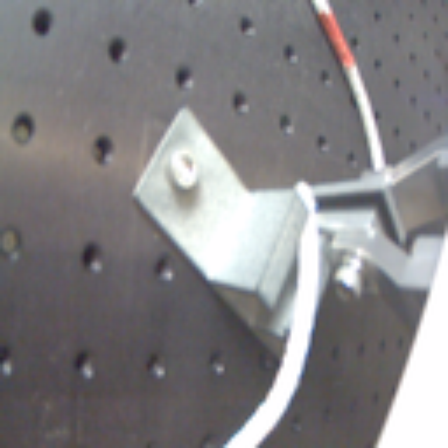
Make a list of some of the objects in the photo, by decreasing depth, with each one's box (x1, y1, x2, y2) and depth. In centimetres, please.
1. white cable: [343, 66, 385, 172], 18.4 cm
2. red and white cable: [312, 0, 385, 172], 16.6 cm
3. silver metal bracket: [133, 108, 308, 354], 11.8 cm
4. metal screw: [172, 150, 200, 189], 11.4 cm
5. white cable: [224, 182, 318, 448], 10.6 cm

